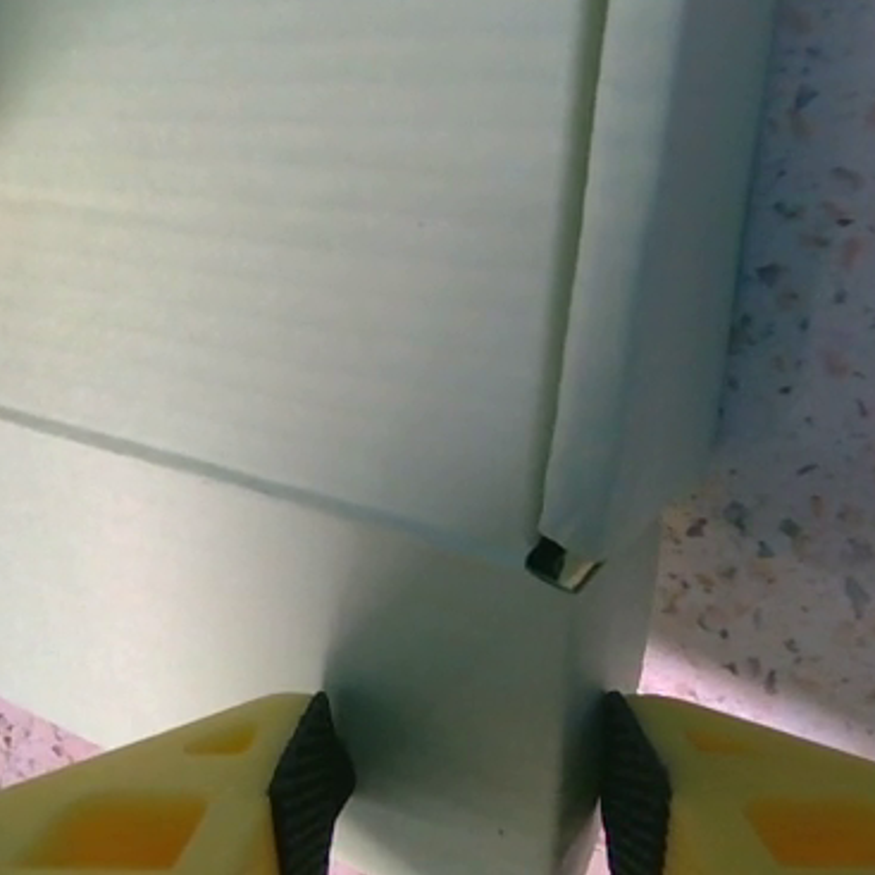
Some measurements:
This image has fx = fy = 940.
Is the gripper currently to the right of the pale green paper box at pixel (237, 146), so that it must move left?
yes

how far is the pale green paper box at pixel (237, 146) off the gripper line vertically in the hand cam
Just 0.054m up.

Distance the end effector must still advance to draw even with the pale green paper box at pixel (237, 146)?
That'd be 0.024m.

